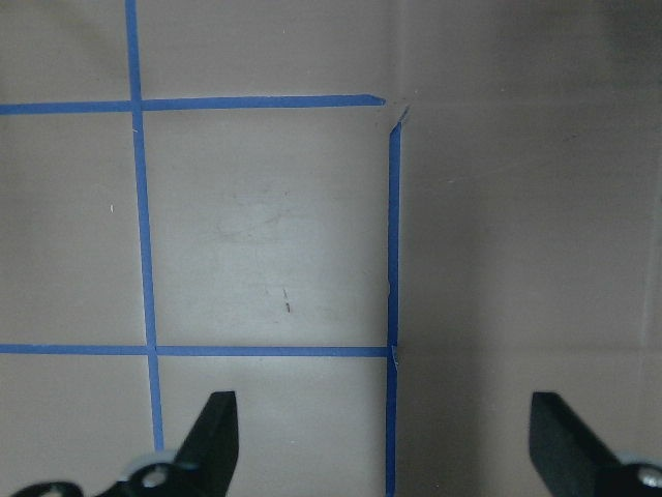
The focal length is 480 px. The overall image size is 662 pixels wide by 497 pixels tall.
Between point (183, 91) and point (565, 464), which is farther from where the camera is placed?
point (183, 91)

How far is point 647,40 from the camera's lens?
1.384 feet

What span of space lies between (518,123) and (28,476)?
0.615 metres

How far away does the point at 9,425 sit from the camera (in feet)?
1.647

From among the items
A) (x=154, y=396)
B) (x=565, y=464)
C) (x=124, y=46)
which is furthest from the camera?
(x=154, y=396)

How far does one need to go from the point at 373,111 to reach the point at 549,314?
10.03 inches

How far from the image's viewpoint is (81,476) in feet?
1.662

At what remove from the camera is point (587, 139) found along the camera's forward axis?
43.6 cm

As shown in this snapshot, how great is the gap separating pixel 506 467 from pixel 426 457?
0.264 ft

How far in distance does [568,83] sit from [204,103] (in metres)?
0.332

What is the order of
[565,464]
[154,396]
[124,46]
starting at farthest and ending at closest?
[154,396] > [124,46] > [565,464]

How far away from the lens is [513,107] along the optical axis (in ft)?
1.429

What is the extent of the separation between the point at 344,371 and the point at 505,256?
7.52 inches

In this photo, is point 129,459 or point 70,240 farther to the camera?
point 129,459

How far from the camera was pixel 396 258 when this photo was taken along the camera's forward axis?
459mm

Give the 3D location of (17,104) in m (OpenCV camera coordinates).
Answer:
(-0.301, -0.139, 0.454)

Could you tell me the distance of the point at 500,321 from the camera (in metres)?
0.463

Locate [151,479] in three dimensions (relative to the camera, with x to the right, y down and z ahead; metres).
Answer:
(-0.038, 0.048, 0.100)

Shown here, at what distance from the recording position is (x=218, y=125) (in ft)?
1.472

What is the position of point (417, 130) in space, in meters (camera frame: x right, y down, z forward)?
(0.077, -0.110, 0.442)

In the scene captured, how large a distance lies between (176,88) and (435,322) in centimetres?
33.1

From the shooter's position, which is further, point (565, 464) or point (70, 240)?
point (70, 240)

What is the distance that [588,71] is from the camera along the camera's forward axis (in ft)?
1.405
